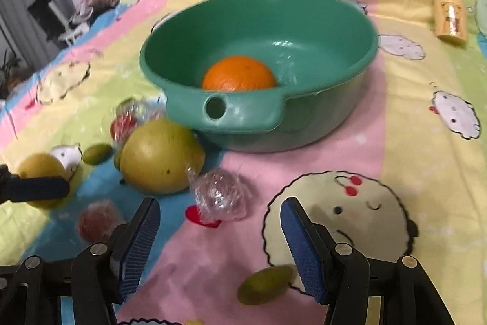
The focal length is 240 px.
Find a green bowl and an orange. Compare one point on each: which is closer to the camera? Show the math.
Green bowl: pixel (318, 44), depth ≈ 25.1 cm
Orange: pixel (237, 73), depth ≈ 18.7 cm
Depths: 18.7 < 25.1
Answer: orange
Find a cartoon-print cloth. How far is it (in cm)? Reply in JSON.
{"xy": [366, 181], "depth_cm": 15.0}
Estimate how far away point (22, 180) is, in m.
0.14
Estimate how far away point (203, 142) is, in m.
0.21
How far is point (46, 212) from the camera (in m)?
0.19
